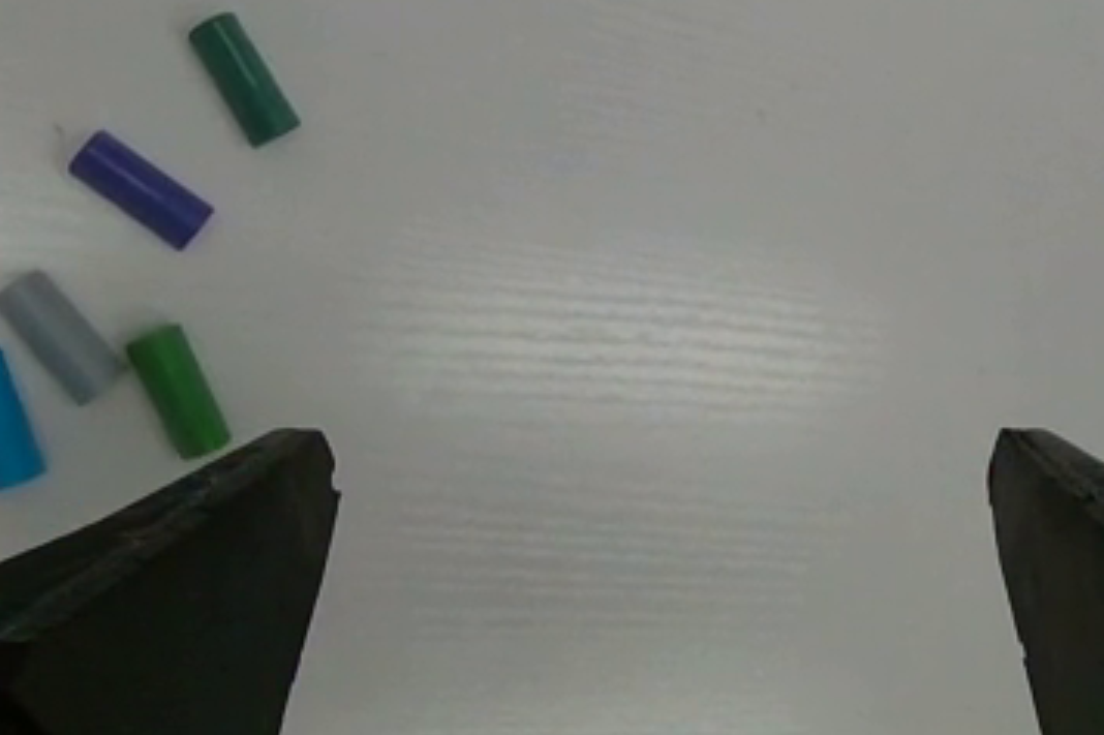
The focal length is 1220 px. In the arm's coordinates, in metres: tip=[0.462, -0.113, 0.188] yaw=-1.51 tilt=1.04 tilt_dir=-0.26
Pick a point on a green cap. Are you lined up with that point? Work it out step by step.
Green cap: at (224, 51)
Spot straight below the gripper: (358, 431)
Gap right in the image ≈ -0.035 m
Gap up in the image ≈ 0.087 m
Image right, in the arm's axes = (cos(yaw), sin(yaw)) = (cos(-1.51), sin(-1.51)) = (0.061, -0.998)
Image up, in the arm's axes = (-sin(yaw), cos(yaw)) = (0.998, 0.061)
Move = gap right · image right + gap up · image up = -0.035 · (0.061, -0.998) + 0.087 · (0.998, 0.061) = (0.085, 0.040) m
New position = tip + move = (0.462, -0.113) + (0.085, 0.040) = (0.547, -0.073) m
Length of the move = √(0.085² + 0.040²) = 0.094 m
Lined up (within 0.02 m)? 0.094 ≥ 0.02, so no
